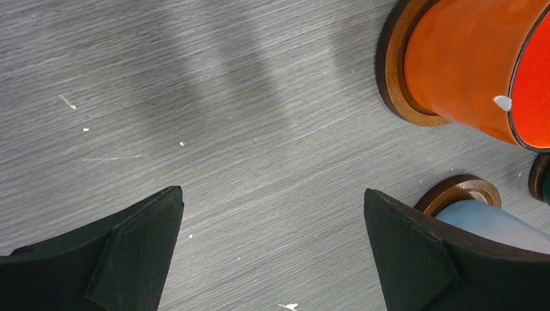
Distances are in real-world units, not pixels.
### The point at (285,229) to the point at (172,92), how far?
about 13.8 centimetres

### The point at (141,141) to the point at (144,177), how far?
about 2.6 centimetres

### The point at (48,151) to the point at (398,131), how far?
about 24.6 centimetres

